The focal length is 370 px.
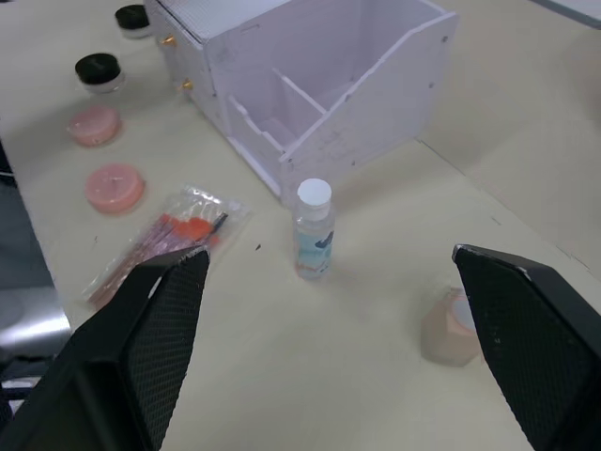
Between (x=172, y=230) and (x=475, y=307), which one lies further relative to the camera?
(x=172, y=230)

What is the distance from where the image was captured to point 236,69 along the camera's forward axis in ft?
1.16

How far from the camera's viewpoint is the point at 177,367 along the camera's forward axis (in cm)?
7.7

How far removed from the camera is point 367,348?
29.2 centimetres

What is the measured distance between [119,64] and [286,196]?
13.68 inches

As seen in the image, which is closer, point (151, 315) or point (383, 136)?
point (151, 315)

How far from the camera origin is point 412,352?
290 mm

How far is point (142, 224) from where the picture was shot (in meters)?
0.36

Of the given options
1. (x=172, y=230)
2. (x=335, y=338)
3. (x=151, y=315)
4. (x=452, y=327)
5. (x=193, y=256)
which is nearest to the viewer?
(x=151, y=315)

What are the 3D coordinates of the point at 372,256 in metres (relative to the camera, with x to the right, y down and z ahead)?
(0.065, 0.030, 0.339)

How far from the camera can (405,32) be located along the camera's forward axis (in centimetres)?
35.4

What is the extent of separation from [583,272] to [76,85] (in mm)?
618

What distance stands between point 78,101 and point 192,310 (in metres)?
0.49

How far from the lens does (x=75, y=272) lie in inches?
12.88

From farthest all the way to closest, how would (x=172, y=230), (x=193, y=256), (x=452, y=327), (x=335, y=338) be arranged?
(x=172, y=230) > (x=335, y=338) > (x=452, y=327) > (x=193, y=256)

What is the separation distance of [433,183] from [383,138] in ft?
0.23

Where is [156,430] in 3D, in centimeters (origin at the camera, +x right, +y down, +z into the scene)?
(-2.6, 3.8, 6.6)

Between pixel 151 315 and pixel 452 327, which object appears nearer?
pixel 151 315

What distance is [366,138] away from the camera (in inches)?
14.31

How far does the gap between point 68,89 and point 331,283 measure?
0.43 metres

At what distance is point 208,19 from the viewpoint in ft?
1.11

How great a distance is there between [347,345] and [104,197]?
270mm

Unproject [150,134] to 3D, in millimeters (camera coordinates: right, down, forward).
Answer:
(-176, -103, 431)
